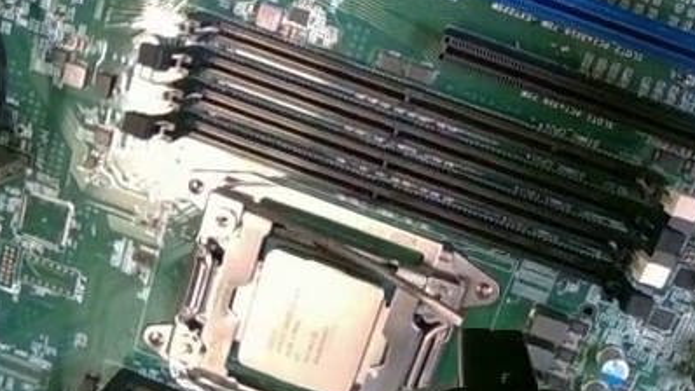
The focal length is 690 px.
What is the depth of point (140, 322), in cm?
22.4
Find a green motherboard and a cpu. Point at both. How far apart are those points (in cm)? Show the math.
Green motherboard: pixel (89, 65), depth ≈ 20.5 cm
Cpu: pixel (304, 327), depth ≈ 21.0 cm
Offset across the image ≈ 10.2 cm
Depth offset = 21.0 - 20.5 = 0.5 cm
Straight-line distance = sqrt(offset across the image^2 + depth offset^2) = sqrt(10.2^2 + 0.5^2) = 10.2 cm
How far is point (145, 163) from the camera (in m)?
0.211
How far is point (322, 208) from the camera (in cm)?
20.7
